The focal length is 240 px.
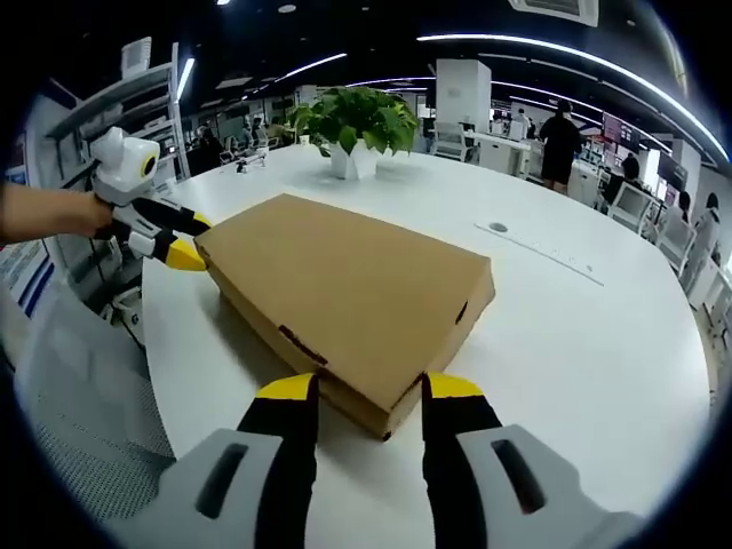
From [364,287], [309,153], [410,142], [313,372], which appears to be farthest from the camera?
[309,153]

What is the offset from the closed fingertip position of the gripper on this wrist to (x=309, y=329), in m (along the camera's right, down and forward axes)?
(-0.044, -0.021, 0.003)

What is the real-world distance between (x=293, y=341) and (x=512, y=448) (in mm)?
118

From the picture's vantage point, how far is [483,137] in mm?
2456

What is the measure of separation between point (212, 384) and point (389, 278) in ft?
0.68

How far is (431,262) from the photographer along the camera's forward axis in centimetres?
17.4

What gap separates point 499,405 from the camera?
16.5 cm

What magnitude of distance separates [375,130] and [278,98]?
6817mm

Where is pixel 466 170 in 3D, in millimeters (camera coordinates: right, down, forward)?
(377, -377, 806)

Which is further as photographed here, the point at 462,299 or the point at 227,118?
the point at 227,118

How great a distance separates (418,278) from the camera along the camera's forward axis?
16.0 cm

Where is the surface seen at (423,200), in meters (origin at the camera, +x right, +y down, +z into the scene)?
(0.135, -0.165, 0.545)

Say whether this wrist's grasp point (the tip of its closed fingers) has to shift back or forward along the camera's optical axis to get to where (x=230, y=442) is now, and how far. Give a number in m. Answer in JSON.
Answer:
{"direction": "back", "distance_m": 0.076}

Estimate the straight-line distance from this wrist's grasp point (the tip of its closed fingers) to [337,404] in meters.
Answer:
0.04

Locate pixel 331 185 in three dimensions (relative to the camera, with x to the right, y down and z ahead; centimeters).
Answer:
(-10.2, -24.2, 65.7)

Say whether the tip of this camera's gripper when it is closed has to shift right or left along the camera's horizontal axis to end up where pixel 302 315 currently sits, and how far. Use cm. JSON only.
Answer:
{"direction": "left", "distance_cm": 5.0}

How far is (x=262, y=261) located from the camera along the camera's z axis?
0.630ft

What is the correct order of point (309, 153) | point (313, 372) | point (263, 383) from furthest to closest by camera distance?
1. point (309, 153)
2. point (263, 383)
3. point (313, 372)

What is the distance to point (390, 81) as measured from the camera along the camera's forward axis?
16.287ft

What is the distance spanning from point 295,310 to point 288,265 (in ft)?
0.17

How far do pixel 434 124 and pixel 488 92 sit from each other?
2.94 meters

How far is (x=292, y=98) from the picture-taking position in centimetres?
528.4

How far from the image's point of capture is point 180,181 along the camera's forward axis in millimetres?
1480

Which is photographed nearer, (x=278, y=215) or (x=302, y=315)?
(x=302, y=315)

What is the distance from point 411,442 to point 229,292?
202 millimetres

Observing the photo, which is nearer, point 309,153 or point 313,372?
point 313,372

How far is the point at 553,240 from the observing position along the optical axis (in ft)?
1.28
